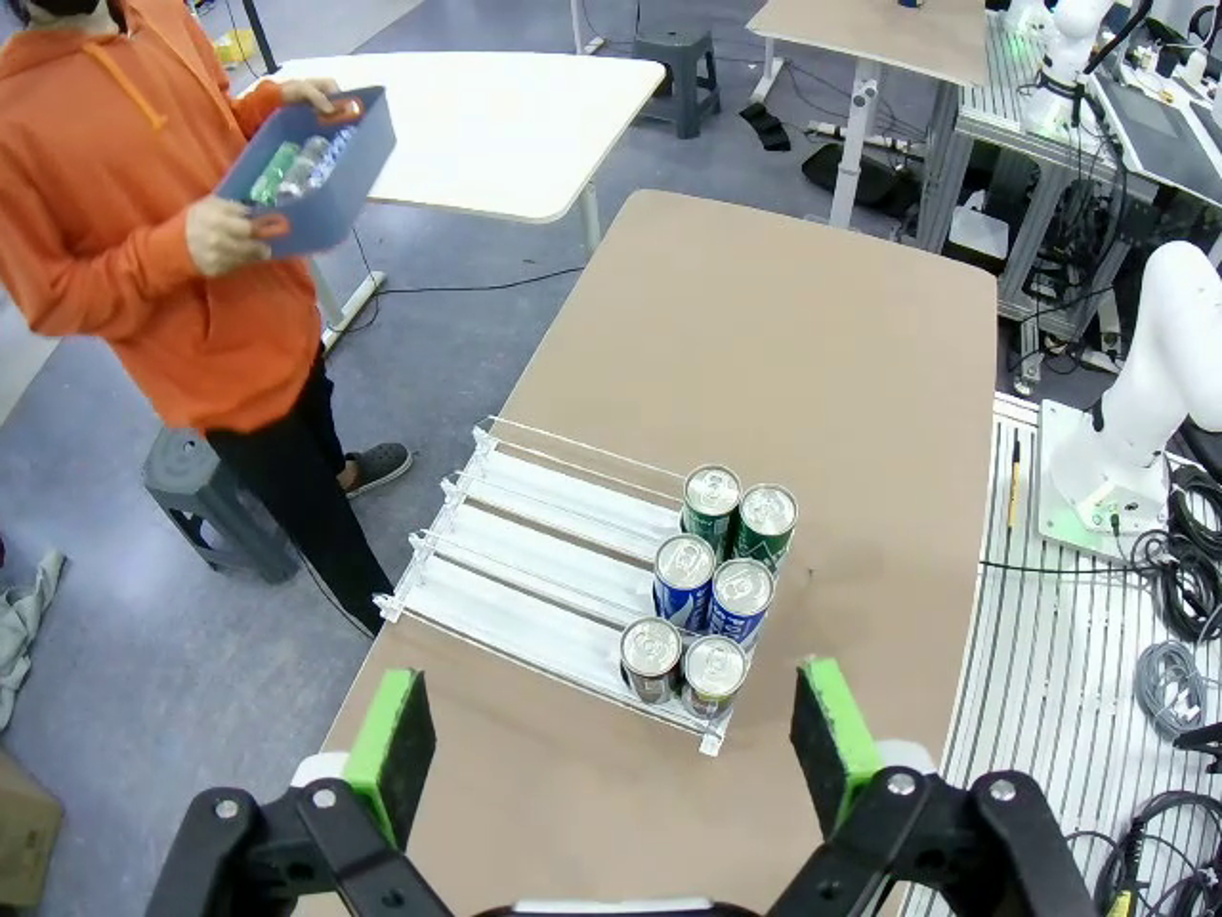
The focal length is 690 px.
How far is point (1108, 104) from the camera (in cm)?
121.0
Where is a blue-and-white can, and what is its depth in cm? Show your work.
Pixel: (684, 562)
Edges: (655, 578), (711, 585)
Apparent size = sqrt((711 - 655)**2 + (585 - 578)**2) = 56 px
Actual size ~ 4.8 cm
Distance from the camera = focal length * actual size / apparent size = 690 * 4.8 / 56 = 59.1 cm
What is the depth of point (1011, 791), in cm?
8.2
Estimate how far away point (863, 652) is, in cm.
65.6
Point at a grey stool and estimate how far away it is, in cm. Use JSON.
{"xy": [188, 482], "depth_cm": 140.2}
